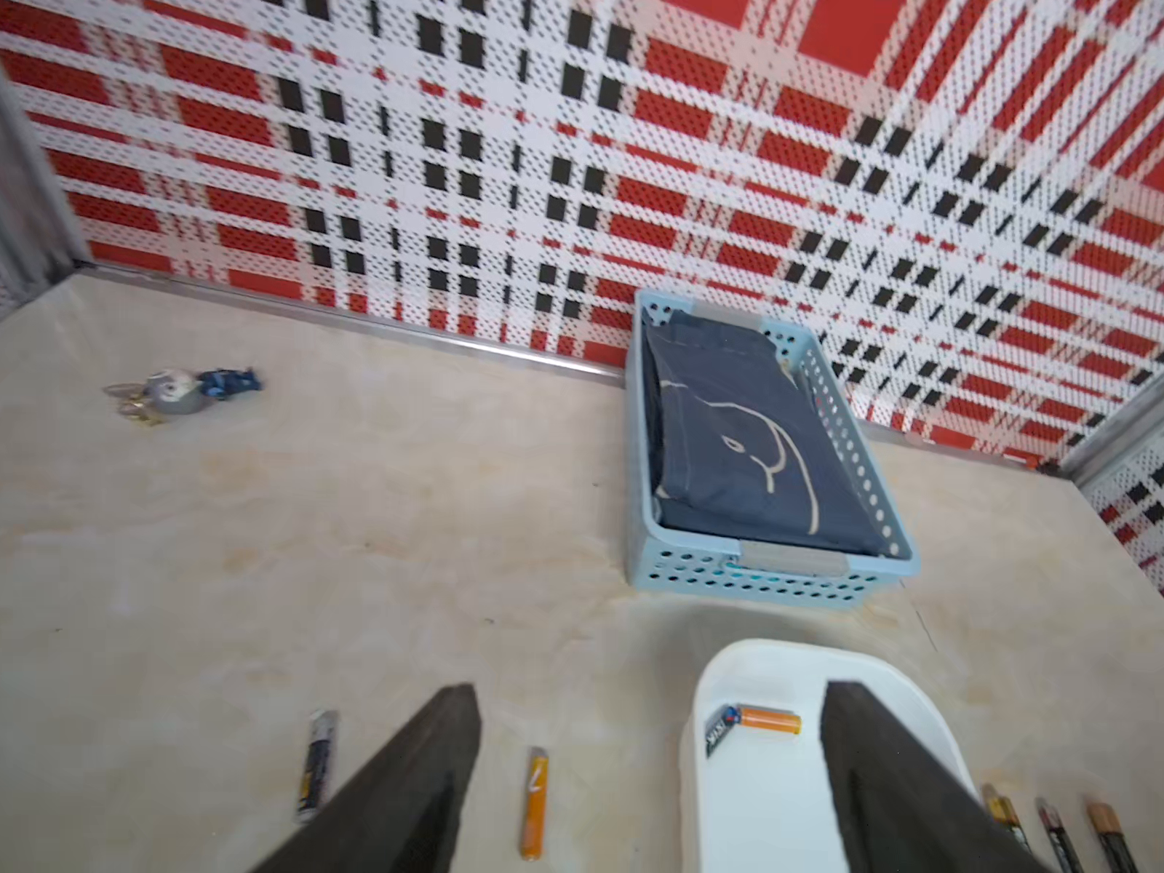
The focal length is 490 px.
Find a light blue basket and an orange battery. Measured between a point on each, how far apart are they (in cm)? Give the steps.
Light blue basket: pixel (682, 561), depth ≈ 34.4 cm
Orange battery: pixel (770, 719), depth ≈ 32.4 cm
Gap in the image plane ≈ 10.8 cm
Depth gap = 34.4 − 32.4 = 2.0 cm
Total distance = √(gap in the image plane² + depth gap²) = √(10.8² + 2.0²) = 11.0 cm
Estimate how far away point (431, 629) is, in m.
0.316
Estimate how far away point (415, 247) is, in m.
0.496
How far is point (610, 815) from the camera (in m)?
0.276
